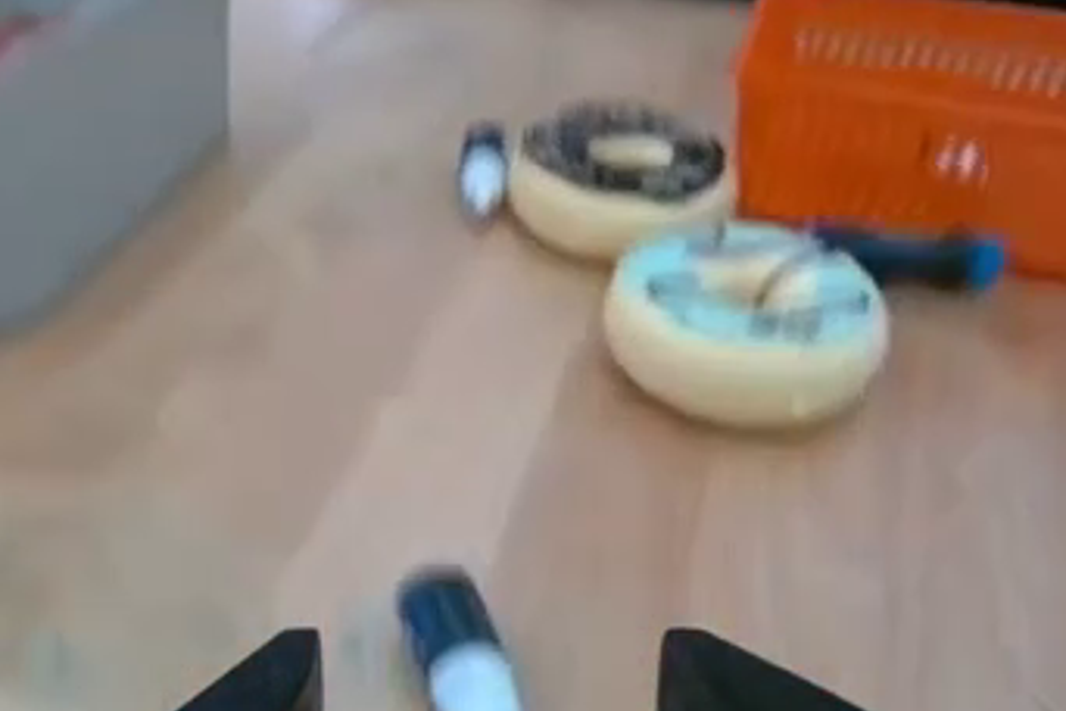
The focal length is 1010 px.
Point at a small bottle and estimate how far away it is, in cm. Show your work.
Position in the image: (444, 619)
Endpoints: (430, 690), (505, 661)
Size in pixels = sqrt((505 - 430)^2 + (690 - 661)^2) = 80 px
Actual size ≈ 1.8 cm
Distance from the camera = focal length * actual size / size in pixels = 1010 * 1.8 / 80 = 22.7 cm
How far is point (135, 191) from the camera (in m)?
0.375
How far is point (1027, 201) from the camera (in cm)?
33.7
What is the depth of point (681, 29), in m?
0.529
